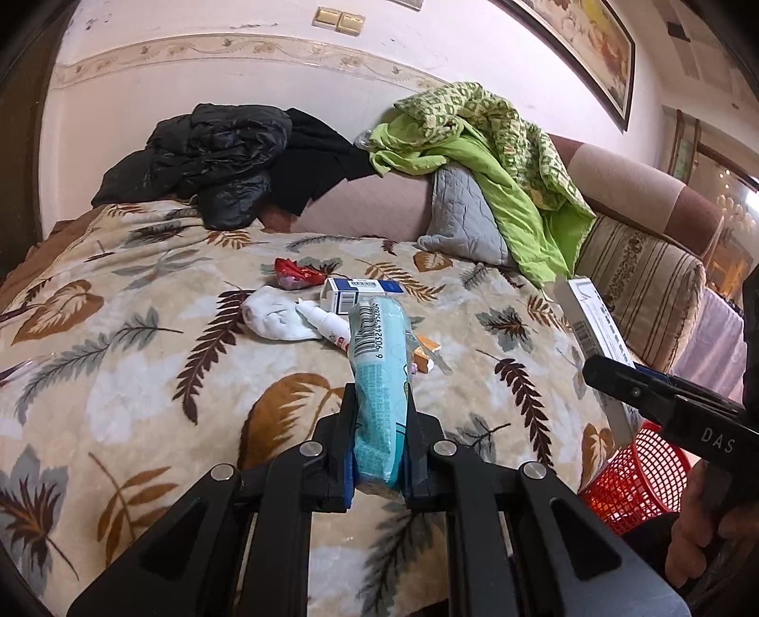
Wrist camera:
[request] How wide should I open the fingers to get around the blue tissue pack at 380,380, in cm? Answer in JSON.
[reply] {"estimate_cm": 1.7}
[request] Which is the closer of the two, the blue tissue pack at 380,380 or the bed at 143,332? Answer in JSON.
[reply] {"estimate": "blue tissue pack"}
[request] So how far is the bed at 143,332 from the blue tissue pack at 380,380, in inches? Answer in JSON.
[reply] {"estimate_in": 11.8}
